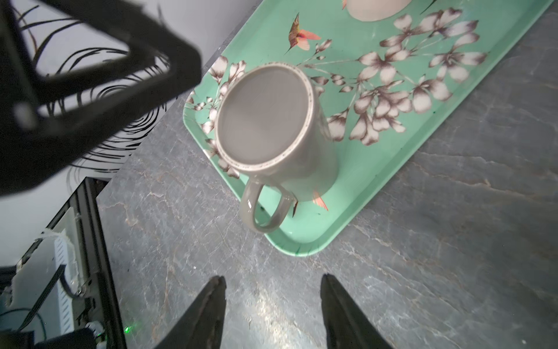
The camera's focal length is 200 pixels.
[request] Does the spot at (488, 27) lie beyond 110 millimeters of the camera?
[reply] yep
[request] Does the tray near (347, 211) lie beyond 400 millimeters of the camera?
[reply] nope
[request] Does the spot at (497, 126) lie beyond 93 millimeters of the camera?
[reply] yep
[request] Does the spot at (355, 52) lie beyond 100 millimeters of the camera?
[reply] yep
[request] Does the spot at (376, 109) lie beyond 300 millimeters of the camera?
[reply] nope
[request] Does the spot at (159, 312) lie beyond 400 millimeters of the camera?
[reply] nope
